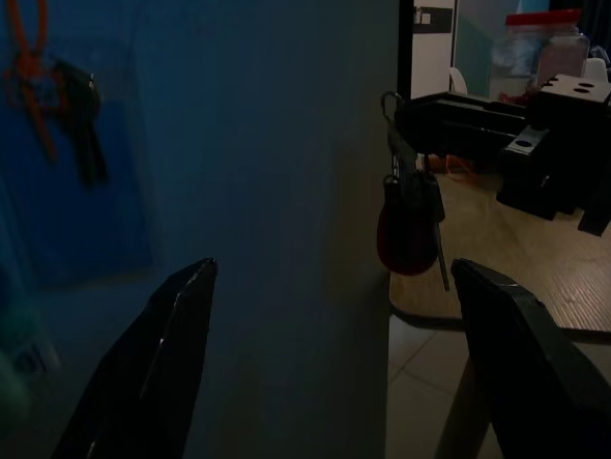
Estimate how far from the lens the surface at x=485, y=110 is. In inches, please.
approximately 7.2 inches

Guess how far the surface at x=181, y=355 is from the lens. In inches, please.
approximately 3.3 inches

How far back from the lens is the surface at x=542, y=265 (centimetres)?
approximately 43.9 centimetres

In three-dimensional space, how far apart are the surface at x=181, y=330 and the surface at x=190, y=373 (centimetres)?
approximately 1.0 centimetres

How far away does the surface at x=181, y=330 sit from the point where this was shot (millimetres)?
approximately 84 millimetres

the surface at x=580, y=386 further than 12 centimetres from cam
no

